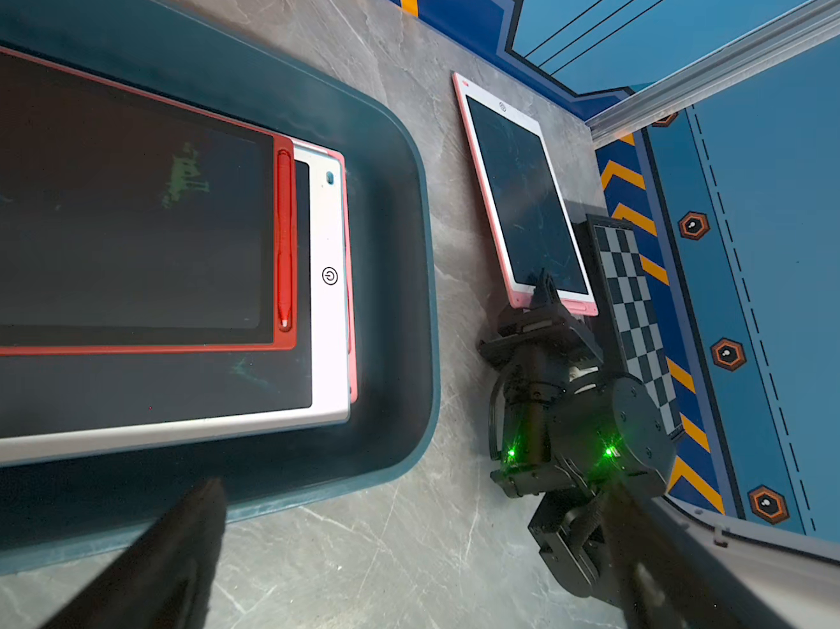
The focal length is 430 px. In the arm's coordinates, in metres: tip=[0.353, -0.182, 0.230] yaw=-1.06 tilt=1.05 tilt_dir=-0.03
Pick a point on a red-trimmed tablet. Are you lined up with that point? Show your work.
Red-trimmed tablet: pixel (48, 211)
Spot straight below the gripper: (171, 464)
Error right in the picture ≈ -0.081 m
Error up in the picture ≈ 0.114 m
Picture right, in the arm's axes = (cos(yaw), sin(yaw)) = (cos(-1.06), sin(-1.06)) = (0.489, -0.872)
Picture up, in the arm's axes = (-sin(yaw), cos(yaw)) = (0.872, 0.489)
Move = error right × picture right + error up × picture up = -0.081 × (0.489, -0.872) + 0.114 × (0.872, 0.489) = (0.060, 0.126) m
Target = tip + move = (0.353, -0.182) + (0.060, 0.126) = (0.413, -0.056) m
Length of the move = √(0.060² + 0.126²) = 0.140 m
Lined up (within 0.02 m)? 0.140 ≥ 0.02, so no
